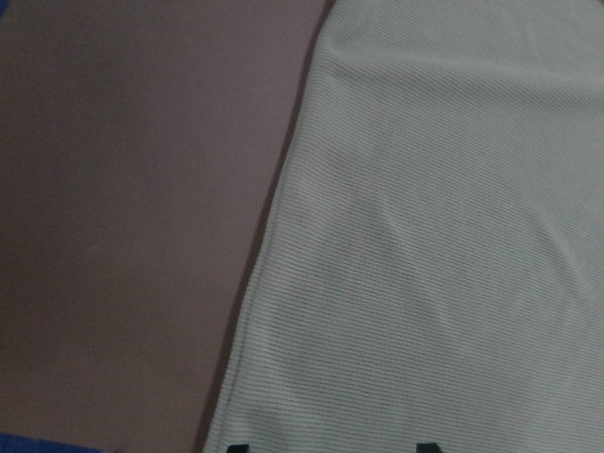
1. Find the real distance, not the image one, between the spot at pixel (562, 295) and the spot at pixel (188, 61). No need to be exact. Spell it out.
Twenty-five centimetres
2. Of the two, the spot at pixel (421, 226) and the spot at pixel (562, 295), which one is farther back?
The spot at pixel (562, 295)
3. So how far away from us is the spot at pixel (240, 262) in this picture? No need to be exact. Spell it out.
Nineteen centimetres
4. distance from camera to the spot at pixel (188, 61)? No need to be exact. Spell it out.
Nineteen centimetres
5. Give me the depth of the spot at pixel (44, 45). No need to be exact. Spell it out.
Seventeen centimetres
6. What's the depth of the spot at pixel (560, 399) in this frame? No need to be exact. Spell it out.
Twenty-five centimetres
